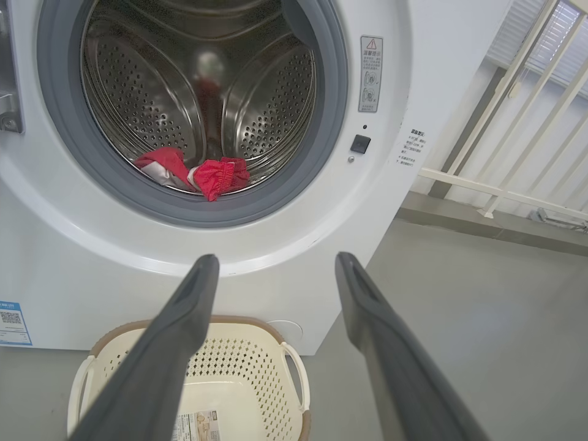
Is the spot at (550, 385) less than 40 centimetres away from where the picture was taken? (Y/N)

N

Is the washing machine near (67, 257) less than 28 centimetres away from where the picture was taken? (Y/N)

N

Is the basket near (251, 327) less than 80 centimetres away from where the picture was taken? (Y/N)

Y

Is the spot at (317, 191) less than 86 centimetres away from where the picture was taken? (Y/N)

Y

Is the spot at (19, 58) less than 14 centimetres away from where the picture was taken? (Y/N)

N

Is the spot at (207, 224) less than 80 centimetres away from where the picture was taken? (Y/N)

Y

